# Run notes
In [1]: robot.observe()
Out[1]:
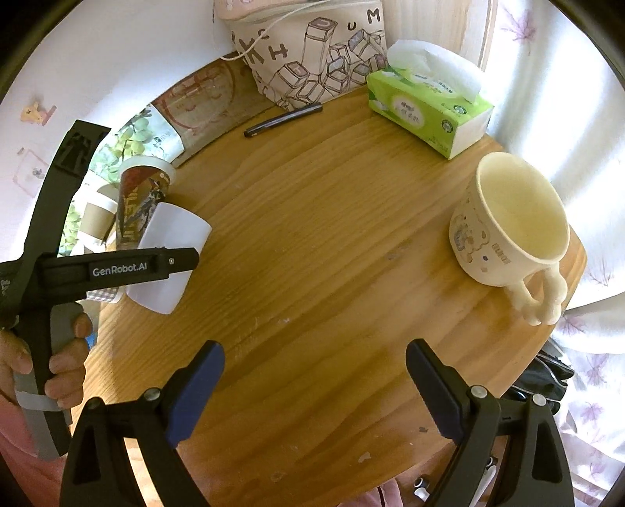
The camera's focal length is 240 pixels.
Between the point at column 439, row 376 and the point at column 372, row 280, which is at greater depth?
The point at column 372, row 280
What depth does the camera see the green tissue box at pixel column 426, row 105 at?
17.7cm
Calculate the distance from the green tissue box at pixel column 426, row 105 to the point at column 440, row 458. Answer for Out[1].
32.9cm
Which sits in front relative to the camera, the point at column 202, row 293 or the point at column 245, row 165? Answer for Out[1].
The point at column 202, row 293
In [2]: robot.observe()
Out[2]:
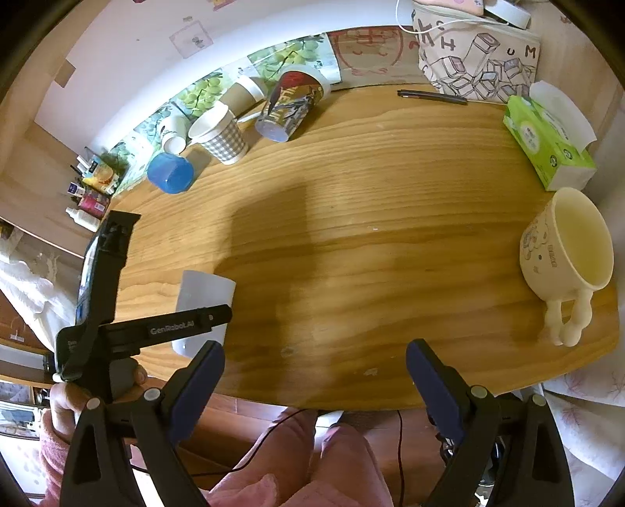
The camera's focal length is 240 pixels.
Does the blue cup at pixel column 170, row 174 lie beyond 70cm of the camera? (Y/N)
N
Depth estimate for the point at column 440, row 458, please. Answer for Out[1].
14.1cm
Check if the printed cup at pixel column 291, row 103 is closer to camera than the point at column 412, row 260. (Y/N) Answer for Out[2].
N
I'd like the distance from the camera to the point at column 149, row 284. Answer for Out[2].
31.9cm
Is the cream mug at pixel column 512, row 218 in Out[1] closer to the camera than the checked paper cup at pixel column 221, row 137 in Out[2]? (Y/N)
Y
